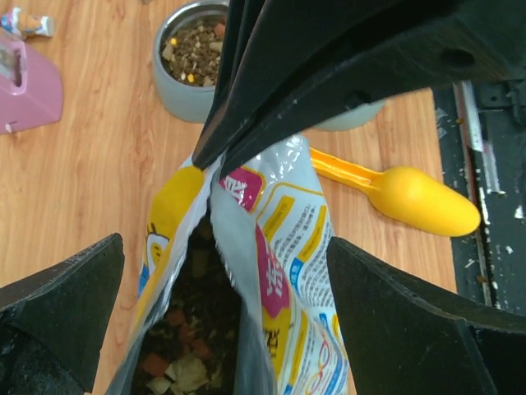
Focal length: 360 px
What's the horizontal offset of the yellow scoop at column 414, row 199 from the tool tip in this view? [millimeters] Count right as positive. 198
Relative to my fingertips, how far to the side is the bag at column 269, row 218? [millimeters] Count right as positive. 25
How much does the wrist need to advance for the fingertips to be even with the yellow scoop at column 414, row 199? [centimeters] 15.7
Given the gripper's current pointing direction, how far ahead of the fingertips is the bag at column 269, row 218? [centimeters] 4.2
